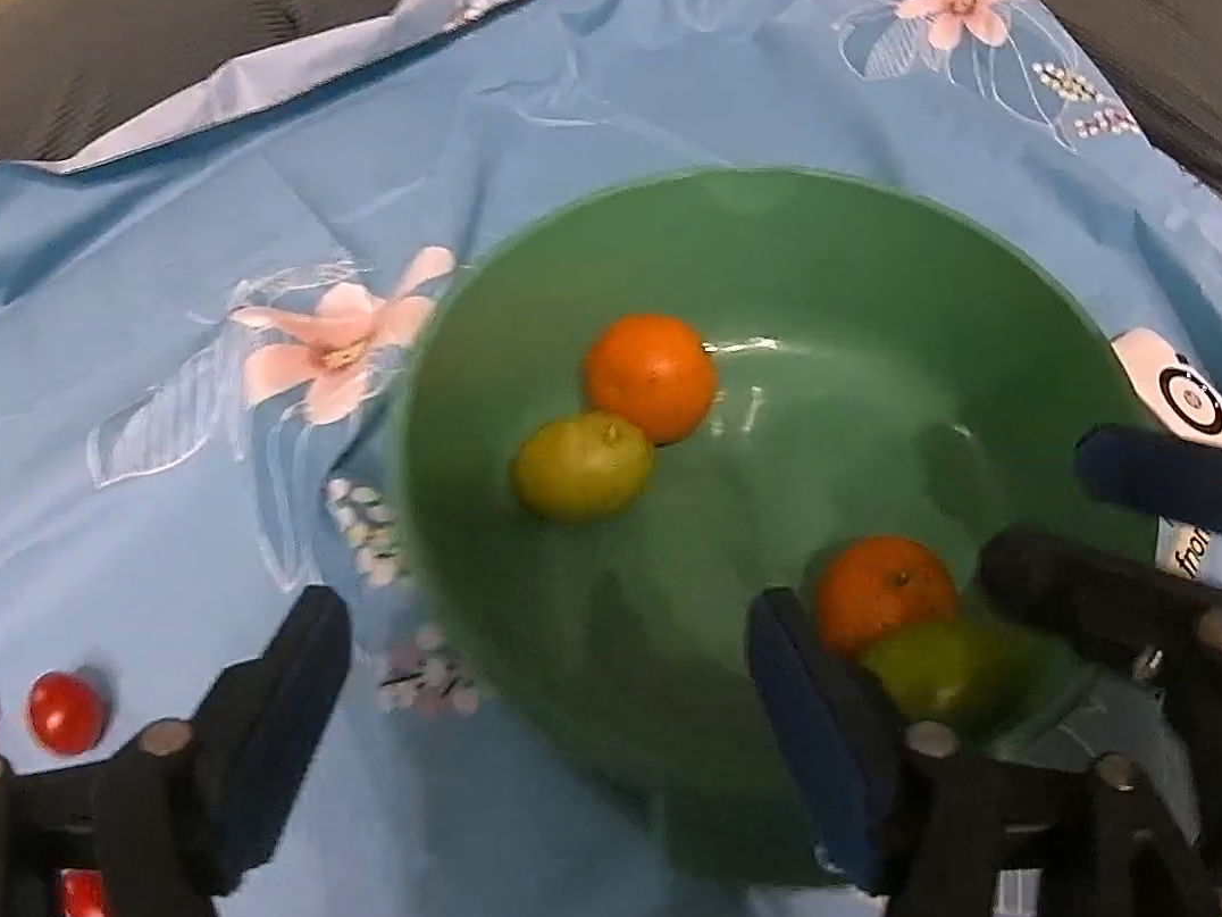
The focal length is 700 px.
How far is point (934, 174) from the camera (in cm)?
36.3
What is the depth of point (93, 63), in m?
0.389
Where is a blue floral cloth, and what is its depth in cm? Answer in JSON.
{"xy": [116, 341], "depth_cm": 33.1}
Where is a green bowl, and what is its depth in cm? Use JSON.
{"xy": [911, 382], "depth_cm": 23.8}
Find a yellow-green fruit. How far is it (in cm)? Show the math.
Position in the image: (577, 469)
Opposite edges: (515, 487), (652, 448)
Apparent size = sqrt((652 - 515)^2 + (487 - 448)^2) = 142 px
True size: about 4.3 cm
Distance = focal length * true size / apparent size = 700 * 4.3 / 142 = 21.2 cm
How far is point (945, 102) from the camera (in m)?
0.424
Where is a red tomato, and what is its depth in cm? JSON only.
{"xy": [66, 716], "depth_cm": 18.1}
